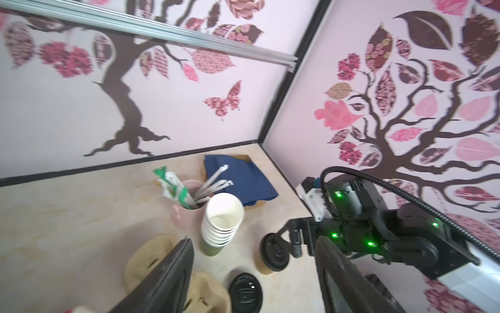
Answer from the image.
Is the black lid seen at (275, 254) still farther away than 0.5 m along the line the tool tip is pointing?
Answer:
no
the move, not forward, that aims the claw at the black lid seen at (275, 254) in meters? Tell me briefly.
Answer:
Slide 0.062 m to the right and 0.357 m down.
